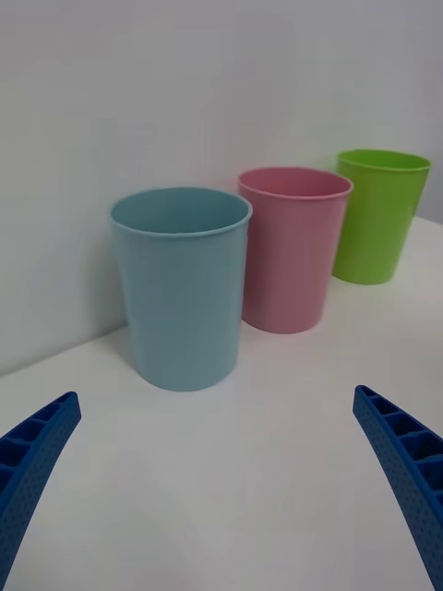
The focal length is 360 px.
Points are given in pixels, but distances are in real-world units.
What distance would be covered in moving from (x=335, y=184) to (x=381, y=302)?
0.247 meters

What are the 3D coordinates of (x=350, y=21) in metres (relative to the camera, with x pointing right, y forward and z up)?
(0.213, 0.588, 0.451)

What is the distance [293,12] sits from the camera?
519 mm

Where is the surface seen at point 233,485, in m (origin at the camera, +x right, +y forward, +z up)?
(0.013, 0.374, -0.195)

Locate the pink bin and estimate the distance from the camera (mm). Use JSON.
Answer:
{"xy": [288, 254], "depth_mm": 505}

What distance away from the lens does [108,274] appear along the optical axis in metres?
0.530

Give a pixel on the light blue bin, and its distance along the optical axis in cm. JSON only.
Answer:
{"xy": [182, 295], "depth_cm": 39.6}

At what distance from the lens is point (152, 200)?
47.5 cm

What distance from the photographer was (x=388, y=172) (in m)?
0.596

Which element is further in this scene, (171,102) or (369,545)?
(171,102)

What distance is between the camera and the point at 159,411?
17.84 inches

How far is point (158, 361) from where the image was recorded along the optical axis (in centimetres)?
45.3

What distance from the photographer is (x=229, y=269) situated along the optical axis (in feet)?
1.329

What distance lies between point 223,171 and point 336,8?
0.307 metres

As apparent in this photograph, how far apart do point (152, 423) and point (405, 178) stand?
0.549 m

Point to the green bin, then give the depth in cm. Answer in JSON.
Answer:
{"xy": [377, 217], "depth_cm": 64.0}

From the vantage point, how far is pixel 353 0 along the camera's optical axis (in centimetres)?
57.3

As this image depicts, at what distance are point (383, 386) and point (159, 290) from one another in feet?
1.080

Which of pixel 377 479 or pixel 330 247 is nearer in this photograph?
pixel 377 479

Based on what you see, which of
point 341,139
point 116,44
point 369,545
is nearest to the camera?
point 369,545
